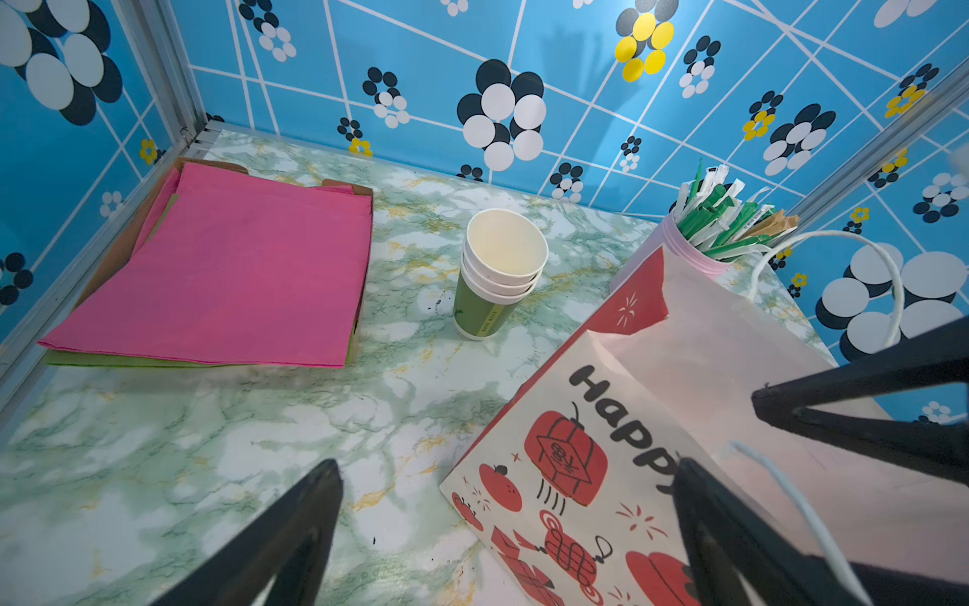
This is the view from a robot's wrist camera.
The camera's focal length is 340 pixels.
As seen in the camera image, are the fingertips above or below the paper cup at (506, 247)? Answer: below
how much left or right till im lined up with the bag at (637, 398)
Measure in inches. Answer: 2.1 in to the right
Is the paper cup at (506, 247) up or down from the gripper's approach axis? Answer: down
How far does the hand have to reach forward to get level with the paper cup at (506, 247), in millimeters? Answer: about 313 mm
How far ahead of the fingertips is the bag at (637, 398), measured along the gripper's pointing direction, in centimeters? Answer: about 3.5 cm
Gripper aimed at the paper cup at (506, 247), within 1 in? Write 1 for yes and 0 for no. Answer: 0
